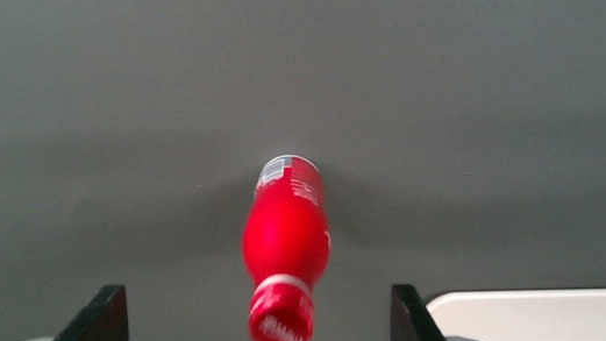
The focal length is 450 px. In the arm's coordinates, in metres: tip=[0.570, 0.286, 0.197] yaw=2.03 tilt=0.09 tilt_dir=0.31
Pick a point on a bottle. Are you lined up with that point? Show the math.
Bottle: at (285, 234)
Going straight down, the gripper lands at: (269, 179)
Error right in the image ≈ 0.009 m
Error up in the image ≈ -0.010 m
Image right, in the arm's axes = (cos(yaw), sin(yaw)) = (cos(2.03), sin(2.03)) = (-0.443, 0.896)
Image up, in the arm's axes = (-sin(yaw), cos(yaw)) = (-0.896, -0.443)
Move = error right × image right + error up × image up = 0.009 × (-0.443, 0.896) + (-0.010) × (-0.896, -0.443) = (0.005, 0.012) m
Target = tip + move = (0.570, 0.286) + (0.005, 0.012) = (0.575, 0.298) m
Distance to move = √(0.005² + 0.012²) = 0.013 m
Lined up (within 0.02 m)? 0.013 < 0.02, so yes
